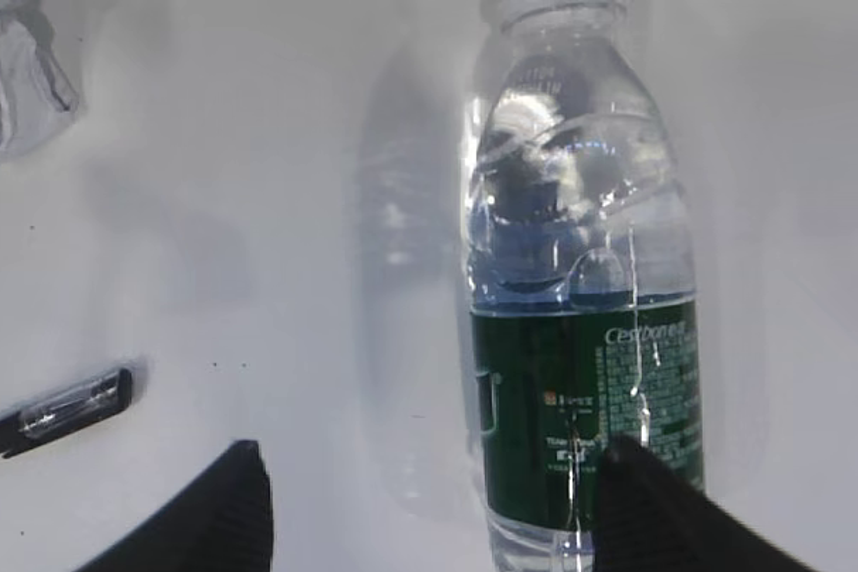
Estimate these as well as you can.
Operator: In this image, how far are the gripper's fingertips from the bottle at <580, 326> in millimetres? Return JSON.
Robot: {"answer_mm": 62}
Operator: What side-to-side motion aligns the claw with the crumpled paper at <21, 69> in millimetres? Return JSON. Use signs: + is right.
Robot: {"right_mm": -117}
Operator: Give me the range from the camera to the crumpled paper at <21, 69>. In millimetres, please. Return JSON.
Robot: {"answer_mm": 206}
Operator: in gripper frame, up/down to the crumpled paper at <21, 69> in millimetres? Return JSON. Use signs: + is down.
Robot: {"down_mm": -53}
